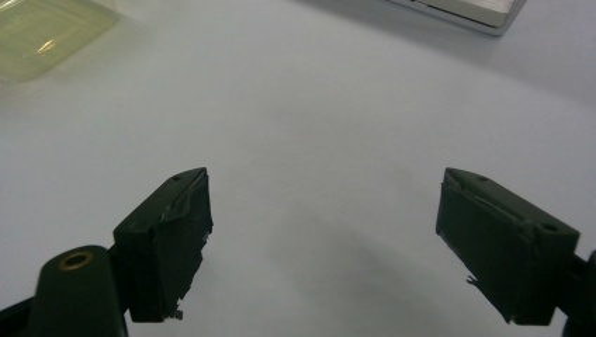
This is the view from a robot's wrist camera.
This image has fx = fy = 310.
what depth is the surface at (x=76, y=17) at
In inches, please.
Roughly 8.5 in.
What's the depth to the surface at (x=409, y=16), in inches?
It's about 8.6 in away.
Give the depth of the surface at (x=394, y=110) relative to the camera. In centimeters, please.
Estimated at 17.1 cm.
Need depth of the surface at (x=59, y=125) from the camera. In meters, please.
It's 0.163 m away.
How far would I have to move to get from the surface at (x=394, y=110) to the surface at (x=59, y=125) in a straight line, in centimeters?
It comes to 18.3 cm.
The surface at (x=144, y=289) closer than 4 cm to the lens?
no
